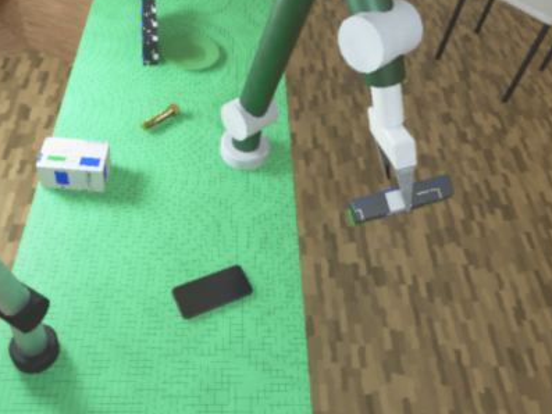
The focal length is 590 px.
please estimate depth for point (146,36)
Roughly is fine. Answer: 5 ft
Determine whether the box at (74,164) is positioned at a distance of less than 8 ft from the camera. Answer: Yes
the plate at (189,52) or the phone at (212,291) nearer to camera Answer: The phone
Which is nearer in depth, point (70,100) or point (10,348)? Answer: Point (10,348)
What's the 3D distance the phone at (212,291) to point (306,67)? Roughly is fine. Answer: 6 ft
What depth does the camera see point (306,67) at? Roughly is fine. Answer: 9 ft
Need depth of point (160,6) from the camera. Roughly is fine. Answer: 5 ft
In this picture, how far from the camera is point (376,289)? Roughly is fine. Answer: 6 ft
